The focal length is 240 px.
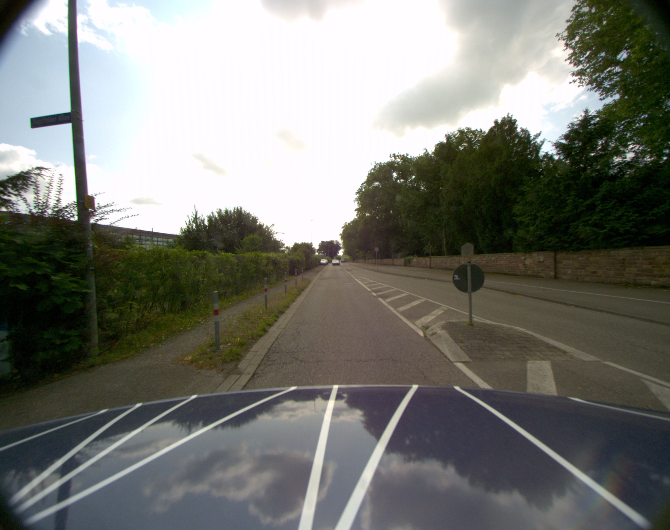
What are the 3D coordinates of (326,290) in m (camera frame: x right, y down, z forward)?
(-0.52, 1.21, 12.64)

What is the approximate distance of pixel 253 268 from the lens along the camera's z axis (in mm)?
11060

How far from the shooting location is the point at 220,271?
830cm

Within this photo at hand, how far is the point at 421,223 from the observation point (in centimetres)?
2503

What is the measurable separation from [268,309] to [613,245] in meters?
15.4

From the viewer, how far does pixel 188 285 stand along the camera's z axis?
670 cm

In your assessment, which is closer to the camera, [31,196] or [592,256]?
[31,196]

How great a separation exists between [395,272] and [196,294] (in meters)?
20.4

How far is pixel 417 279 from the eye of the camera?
55.5 ft

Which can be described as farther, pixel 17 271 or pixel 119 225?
pixel 119 225

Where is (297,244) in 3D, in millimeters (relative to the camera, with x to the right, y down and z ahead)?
(-5084, -3051, 31082)

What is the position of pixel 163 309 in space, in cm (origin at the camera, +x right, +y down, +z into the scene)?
(-448, 107, 609)

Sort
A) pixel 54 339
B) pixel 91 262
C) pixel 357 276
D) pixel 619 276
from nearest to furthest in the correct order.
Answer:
pixel 54 339 → pixel 91 262 → pixel 619 276 → pixel 357 276

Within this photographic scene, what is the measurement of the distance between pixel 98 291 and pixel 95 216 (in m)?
1.37

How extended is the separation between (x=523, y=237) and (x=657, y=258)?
559 centimetres

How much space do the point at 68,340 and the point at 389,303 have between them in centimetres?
743

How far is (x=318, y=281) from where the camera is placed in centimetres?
1780

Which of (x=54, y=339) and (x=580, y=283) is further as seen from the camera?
(x=580, y=283)

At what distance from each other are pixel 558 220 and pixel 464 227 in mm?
12224

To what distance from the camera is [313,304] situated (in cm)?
881

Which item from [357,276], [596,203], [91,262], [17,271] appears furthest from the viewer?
[357,276]

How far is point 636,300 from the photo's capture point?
25.3 ft

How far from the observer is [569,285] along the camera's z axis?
1143 cm
